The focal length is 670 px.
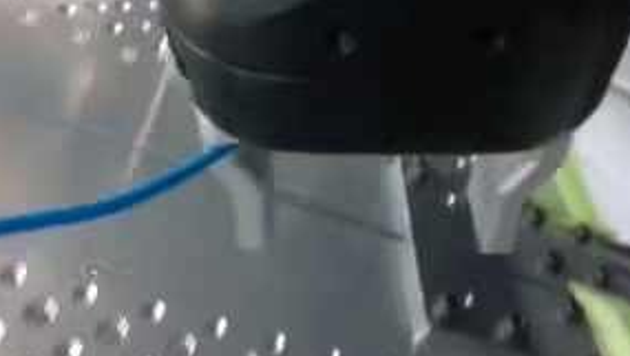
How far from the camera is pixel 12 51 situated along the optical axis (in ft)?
0.846

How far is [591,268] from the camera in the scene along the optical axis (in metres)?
0.332

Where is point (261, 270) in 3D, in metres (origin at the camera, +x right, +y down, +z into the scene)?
(-0.019, 0.033, 0.234)

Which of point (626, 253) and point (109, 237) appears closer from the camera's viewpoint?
point (109, 237)

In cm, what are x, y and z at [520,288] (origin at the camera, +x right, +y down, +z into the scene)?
(9.0, 4.9, 29.2)

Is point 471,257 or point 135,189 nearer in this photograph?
point 135,189

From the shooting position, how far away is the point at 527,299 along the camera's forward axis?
0.290 meters

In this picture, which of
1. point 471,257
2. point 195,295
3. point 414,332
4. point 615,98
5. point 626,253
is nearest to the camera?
point 195,295

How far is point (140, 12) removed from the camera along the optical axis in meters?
0.316

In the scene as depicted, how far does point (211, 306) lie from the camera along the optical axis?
214 mm

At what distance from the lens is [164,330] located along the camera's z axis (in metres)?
0.199

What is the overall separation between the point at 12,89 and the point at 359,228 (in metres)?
0.140

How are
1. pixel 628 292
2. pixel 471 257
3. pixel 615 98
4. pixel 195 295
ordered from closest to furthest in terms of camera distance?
pixel 195 295, pixel 471 257, pixel 628 292, pixel 615 98

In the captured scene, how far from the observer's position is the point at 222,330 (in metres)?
0.208

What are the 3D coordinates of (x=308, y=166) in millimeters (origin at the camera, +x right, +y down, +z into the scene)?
(-3, -5, 289)

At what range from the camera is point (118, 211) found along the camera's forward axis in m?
0.220

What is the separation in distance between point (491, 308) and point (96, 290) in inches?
6.07

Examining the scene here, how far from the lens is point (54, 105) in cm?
24.8

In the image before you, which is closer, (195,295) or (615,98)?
(195,295)

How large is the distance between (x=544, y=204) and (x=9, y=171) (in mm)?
261

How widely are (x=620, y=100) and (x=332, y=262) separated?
1.280ft

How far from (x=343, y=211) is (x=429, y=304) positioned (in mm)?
53
